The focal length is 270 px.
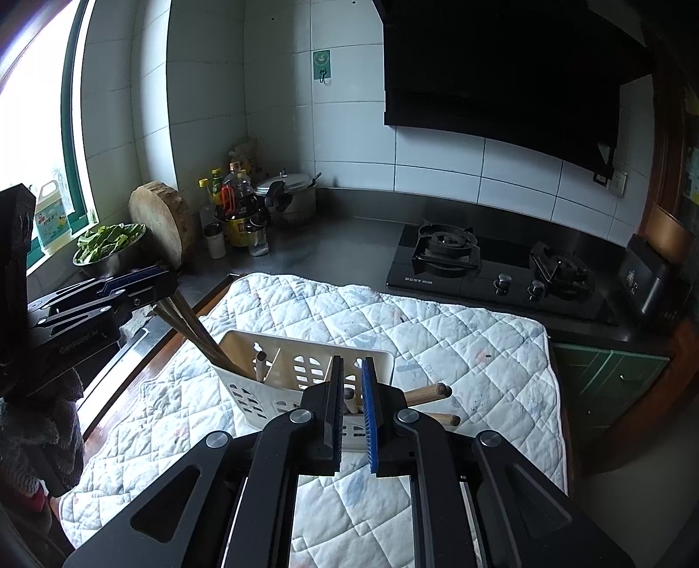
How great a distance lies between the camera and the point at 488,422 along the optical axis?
33.3 centimetres

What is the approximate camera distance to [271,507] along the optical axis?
0.144 feet

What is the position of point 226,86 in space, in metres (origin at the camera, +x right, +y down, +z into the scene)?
(-0.492, -0.854, 0.752)

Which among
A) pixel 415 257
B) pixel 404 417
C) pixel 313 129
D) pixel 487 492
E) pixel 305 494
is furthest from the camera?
pixel 313 129

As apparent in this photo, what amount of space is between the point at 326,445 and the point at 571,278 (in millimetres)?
908

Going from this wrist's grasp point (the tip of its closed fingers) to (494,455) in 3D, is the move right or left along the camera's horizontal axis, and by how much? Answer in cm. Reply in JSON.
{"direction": "right", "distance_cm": 3.9}

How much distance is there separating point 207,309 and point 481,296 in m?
0.68

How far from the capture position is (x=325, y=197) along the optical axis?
1040 mm

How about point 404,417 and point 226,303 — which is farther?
point 226,303

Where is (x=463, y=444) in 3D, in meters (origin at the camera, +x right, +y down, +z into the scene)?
(0.035, 0.045, 0.068)

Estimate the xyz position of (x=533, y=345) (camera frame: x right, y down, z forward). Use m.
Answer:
(0.372, 0.096, 0.442)

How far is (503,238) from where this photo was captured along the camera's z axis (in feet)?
2.98

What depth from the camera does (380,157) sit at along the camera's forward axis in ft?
3.00

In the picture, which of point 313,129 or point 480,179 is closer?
point 480,179

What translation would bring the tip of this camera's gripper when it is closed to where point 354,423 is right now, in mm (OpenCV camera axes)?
(6, 98, 138)

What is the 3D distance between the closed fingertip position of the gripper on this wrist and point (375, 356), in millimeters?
154

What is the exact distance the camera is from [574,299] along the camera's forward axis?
59.9 cm

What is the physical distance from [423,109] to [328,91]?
1.242 ft

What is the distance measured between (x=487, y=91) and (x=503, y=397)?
0.88 metres

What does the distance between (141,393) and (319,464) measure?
1.573 feet

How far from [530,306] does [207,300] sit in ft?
2.81

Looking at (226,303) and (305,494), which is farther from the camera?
(226,303)

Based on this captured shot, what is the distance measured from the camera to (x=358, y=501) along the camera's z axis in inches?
10.12

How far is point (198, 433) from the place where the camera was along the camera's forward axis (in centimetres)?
32.0

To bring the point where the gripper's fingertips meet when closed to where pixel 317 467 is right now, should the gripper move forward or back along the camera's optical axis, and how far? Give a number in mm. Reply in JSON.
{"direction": "back", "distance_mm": 63}

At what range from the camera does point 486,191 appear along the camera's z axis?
86.0cm

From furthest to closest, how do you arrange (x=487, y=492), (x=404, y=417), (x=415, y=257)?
(x=415, y=257)
(x=404, y=417)
(x=487, y=492)
